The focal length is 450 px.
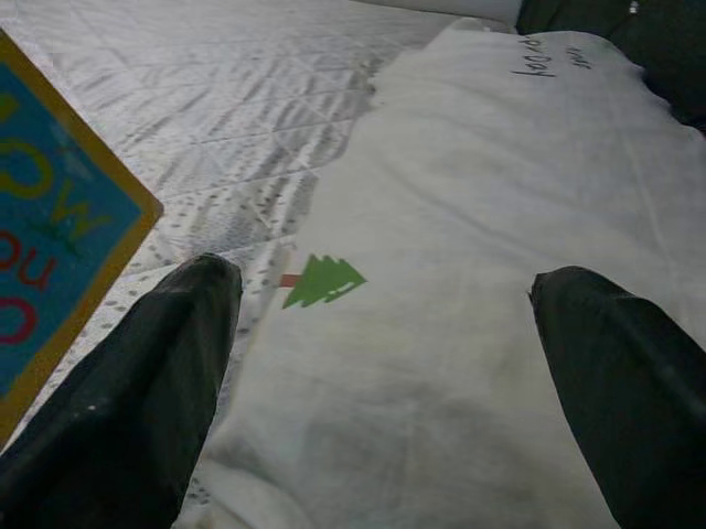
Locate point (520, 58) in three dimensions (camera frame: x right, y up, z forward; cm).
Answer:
(14.9, 17.8, 39.7)

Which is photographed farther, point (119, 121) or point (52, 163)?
point (119, 121)

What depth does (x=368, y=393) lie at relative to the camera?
20.7 centimetres

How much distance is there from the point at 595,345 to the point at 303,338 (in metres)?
0.170

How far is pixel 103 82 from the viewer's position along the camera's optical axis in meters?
0.687

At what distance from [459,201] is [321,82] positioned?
599 millimetres

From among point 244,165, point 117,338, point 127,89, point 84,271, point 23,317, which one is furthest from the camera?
point 127,89

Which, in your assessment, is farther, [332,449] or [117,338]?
[332,449]

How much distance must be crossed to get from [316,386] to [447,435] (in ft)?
0.214

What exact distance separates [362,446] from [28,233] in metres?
0.209

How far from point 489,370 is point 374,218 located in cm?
11.7

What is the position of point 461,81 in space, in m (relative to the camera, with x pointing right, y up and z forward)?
(0.092, 0.150, 0.375)

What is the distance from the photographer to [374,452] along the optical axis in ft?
0.668

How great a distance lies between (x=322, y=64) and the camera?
84.6cm

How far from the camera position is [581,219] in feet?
0.762

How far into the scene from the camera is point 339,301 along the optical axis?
238mm

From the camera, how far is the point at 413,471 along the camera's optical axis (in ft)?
0.652

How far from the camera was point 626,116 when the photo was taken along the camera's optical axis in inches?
12.47

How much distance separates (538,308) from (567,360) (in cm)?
1.8

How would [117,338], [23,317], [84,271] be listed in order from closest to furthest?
[117,338]
[23,317]
[84,271]

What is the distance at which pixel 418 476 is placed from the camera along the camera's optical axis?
0.198 meters

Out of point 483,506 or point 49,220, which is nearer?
point 483,506

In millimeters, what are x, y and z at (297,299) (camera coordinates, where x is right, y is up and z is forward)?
(-31, -22, 252)
